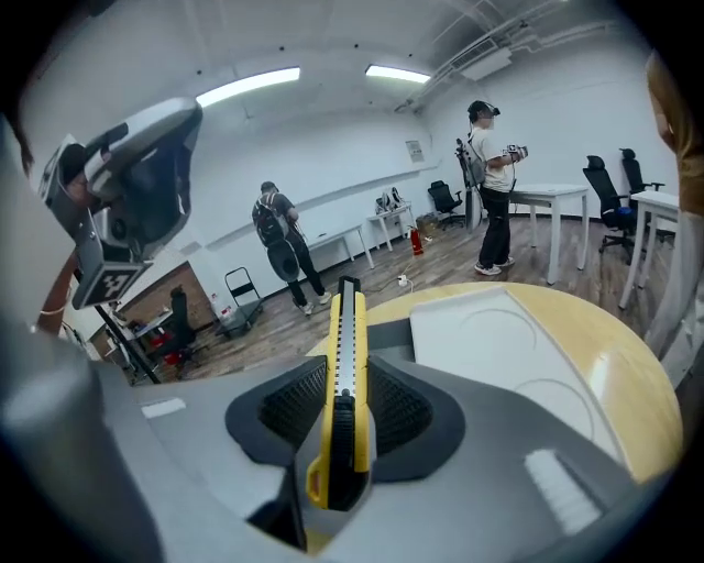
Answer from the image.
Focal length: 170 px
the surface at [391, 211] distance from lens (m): 2.63
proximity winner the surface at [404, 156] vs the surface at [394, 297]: surface at [394, 297]
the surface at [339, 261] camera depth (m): 3.10
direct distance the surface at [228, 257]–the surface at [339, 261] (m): 2.00
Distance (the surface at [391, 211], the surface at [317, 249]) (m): 1.43
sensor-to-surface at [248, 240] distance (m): 2.54
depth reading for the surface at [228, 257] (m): 2.50
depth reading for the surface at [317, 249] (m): 2.92
